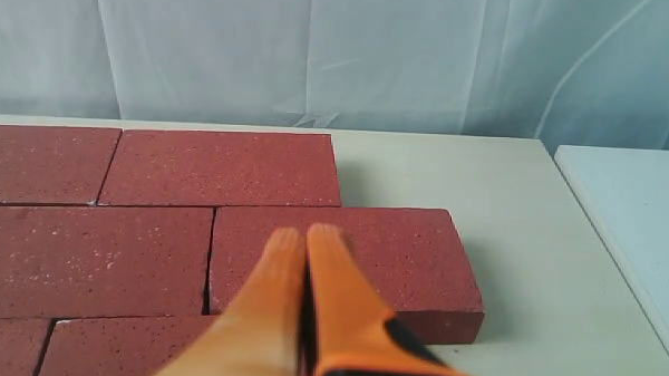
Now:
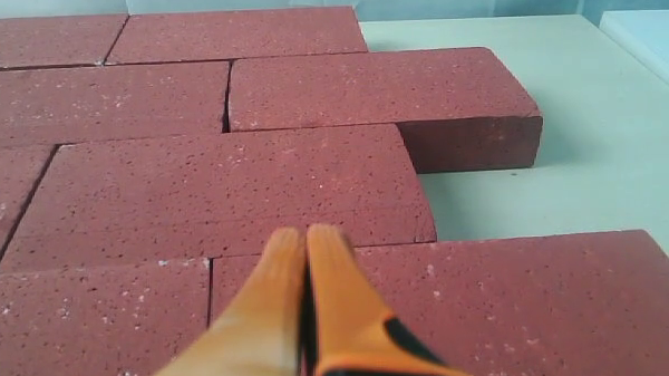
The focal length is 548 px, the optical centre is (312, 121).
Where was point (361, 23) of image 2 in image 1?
[339, 132]
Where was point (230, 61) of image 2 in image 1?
[214, 209]
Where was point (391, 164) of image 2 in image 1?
hidden
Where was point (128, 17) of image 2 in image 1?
[120, 133]
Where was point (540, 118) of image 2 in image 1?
[482, 314]
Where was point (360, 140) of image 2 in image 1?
hidden
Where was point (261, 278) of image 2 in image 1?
on the gripper
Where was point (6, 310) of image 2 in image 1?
out of view
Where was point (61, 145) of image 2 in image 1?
[57, 321]
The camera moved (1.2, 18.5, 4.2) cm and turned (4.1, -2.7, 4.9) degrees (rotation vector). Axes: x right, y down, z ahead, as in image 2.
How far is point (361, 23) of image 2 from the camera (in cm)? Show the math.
In image 1: (339, 132)
Lens distortion: small
Without the rotation = (339, 132) rotated by (-4.1, 2.7, -4.9) degrees = (368, 168)
Disparity in y = 168 − 23 = 145 px
Pixels from centre = 168 − 121 = 47 px
Depth = (focal length × move down − pixels from centre × move ahead) / disparity = (548 × 18.5 − 47 × 4.2) / 145 = (10138 − 197.4) / 145 = 9940.6 / 145 = 68.6 cm
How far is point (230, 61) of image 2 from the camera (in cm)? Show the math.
In image 1: (214, 209)
Lens distortion: small
Without the rotation = (214, 209) rotated by (-4.1, 2.7, -4.9) degrees = (249, 256)
Disparity in y = 256 − 61 = 195 px
Pixels from centre = 256 − 121 = 135 px
Depth = (focal length × move down − pixels from centre × move ahead) / disparity = (548 × 18.5 − 135 × 4.2) / 195 = (10138 − 567) / 195 = 9571 / 195 = 49.1 cm
